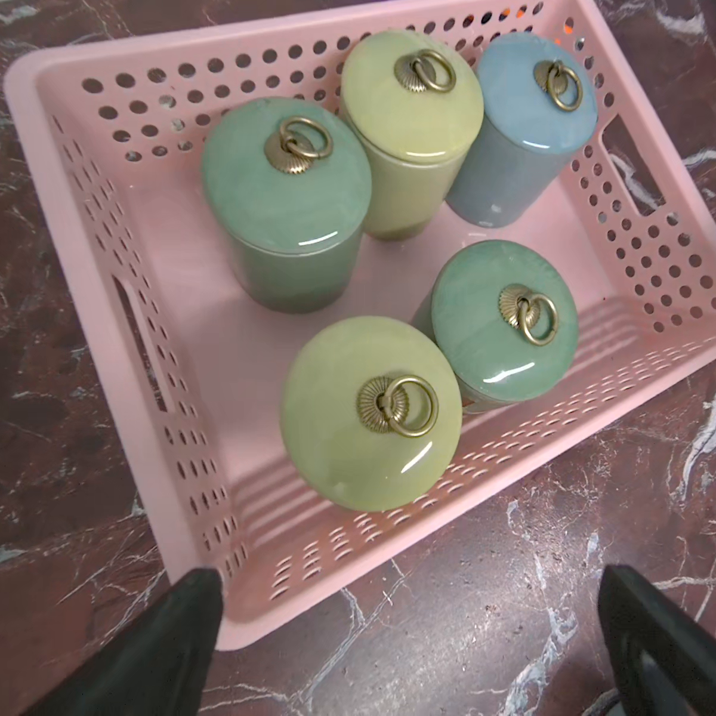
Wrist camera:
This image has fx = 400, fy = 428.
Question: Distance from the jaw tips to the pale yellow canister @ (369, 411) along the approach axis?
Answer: Around 7.5 cm to go.

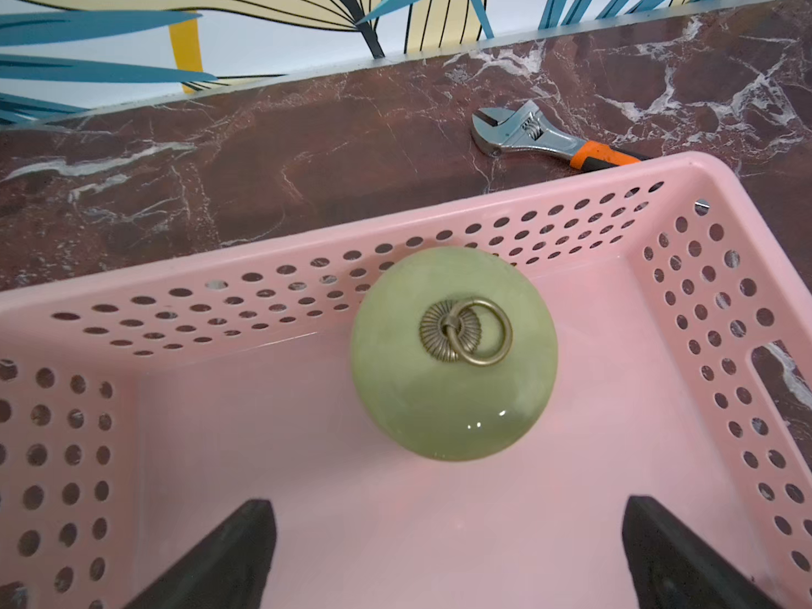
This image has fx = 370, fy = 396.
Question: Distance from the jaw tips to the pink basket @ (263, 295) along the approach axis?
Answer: Around 9.8 cm to go.

